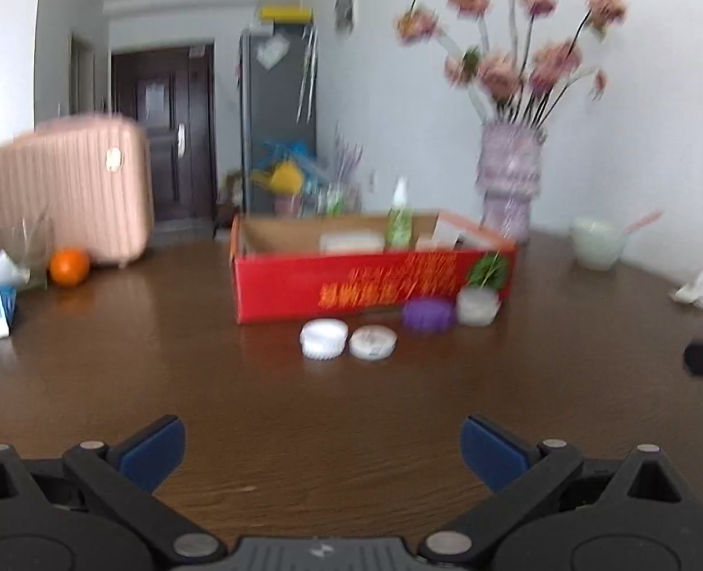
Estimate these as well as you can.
What depth does the camera see point (252, 343) at in feet?
Answer:
Estimated at 1.3 feet.
As seen in the photo, which lies farther from the camera: point (373, 142) or point (75, 48)?
Answer:
point (75, 48)
the camera and point (531, 268) more than 3 feet apart? Write 1 for yes and 0 for no.
Answer:
0
Let me know the depth of point (11, 32). In feet, please.
Answer:
About 5.9 feet.
